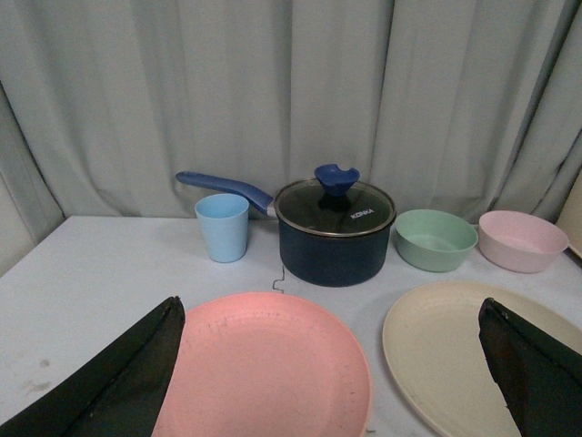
### Determine whether the light blue cup at pixel (231, 238) is narrower than 10cm.
yes

### longest dimension the light blue cup at pixel (231, 238)
~10cm

### Report the depth value at the pink plate at pixel (269, 366).
~38cm

### From where this photo was taken, how far away is the lid at pixel (365, 209)?
~49cm

